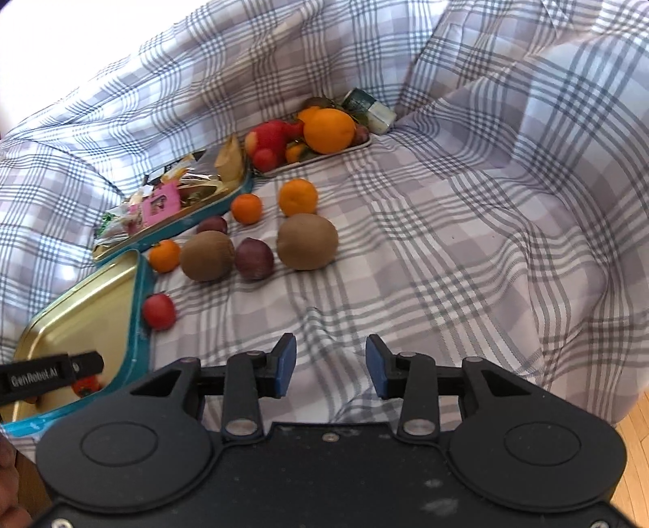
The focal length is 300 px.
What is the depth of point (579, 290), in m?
0.184
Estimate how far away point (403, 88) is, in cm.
45.0
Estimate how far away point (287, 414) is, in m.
0.182
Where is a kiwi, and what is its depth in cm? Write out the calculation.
Position in the image: (307, 239)
Edges: (276, 242), (338, 242)
Size in the image = 338 - 276 = 62 px
True size ~ 5.3 cm
Distance = focal length * true size / size in the image = 300 * 5.3 / 62 = 25.6 cm
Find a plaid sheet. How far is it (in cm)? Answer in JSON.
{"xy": [492, 226], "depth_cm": 25.3}
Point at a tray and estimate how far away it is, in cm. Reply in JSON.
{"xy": [97, 314], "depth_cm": 30.7}
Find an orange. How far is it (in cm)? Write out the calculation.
Position in the image: (298, 195)
Edges: (278, 199), (317, 194)
Size in the image = sqrt((317 - 278)**2 + (199 - 194)**2) = 39 px
True size ~ 4.4 cm
Distance = focal length * true size / size in the image = 300 * 4.4 / 39 = 33.8 cm
